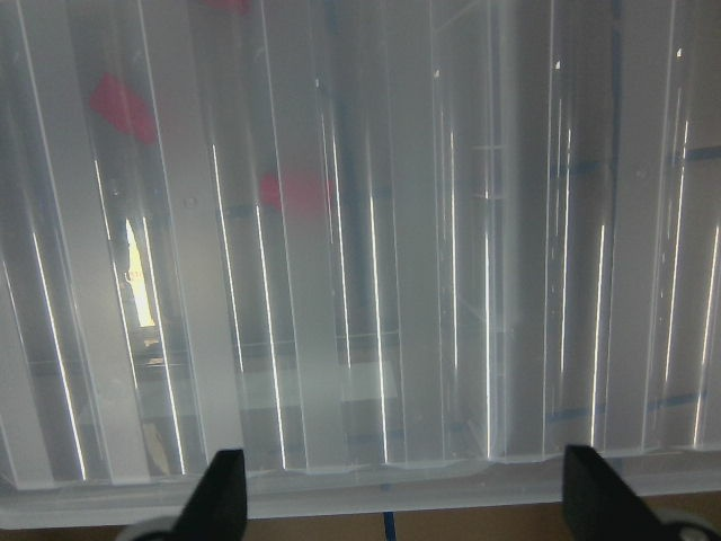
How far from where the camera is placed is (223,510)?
0.402 feet

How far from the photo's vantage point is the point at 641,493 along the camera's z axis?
343 millimetres

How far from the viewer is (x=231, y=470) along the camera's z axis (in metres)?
0.13

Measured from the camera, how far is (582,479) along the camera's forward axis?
0.430ft

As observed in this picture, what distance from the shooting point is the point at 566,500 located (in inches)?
5.70

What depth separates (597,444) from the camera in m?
0.34

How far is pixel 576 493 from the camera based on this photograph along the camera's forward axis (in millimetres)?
137

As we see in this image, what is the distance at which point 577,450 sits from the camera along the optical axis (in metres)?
0.14
